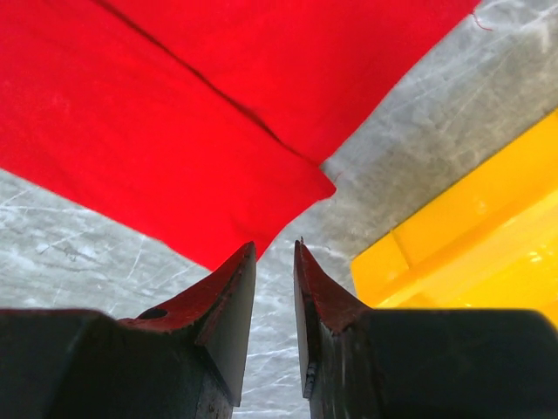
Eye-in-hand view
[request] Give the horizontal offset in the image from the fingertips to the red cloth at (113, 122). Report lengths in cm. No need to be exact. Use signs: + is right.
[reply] -9
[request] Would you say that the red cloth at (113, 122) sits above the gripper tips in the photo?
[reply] yes
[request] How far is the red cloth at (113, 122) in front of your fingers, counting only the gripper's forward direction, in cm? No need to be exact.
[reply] 8
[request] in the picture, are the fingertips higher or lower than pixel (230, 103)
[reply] lower
